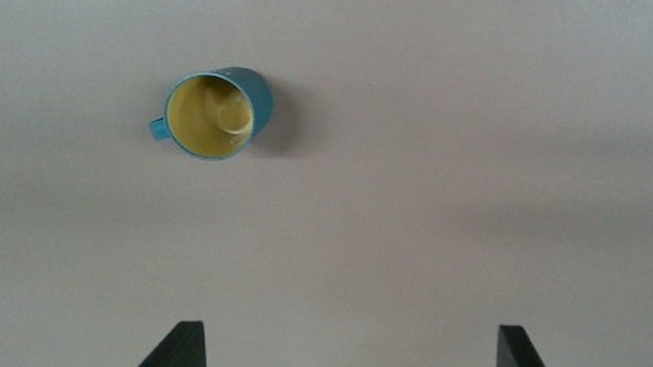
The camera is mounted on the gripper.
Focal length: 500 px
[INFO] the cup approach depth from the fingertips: 391 millimeters
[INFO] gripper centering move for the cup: 171 millimeters left, 63 millimeters up
